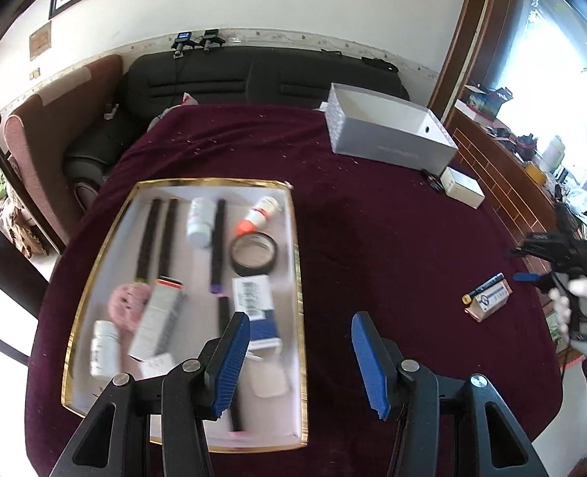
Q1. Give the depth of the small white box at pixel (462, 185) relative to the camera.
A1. 46 cm

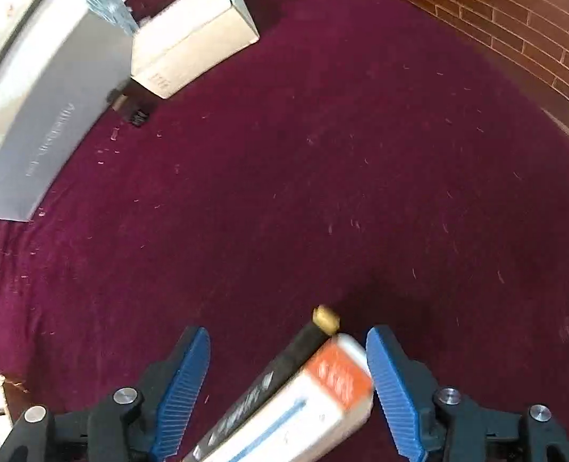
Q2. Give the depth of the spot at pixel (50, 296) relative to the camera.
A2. 29 cm

